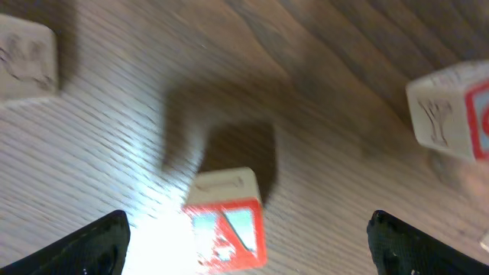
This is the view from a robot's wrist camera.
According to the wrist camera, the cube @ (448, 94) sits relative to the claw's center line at 46 millimetres up.
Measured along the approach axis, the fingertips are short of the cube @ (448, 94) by 20 millimetres.
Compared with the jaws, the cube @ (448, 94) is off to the right.
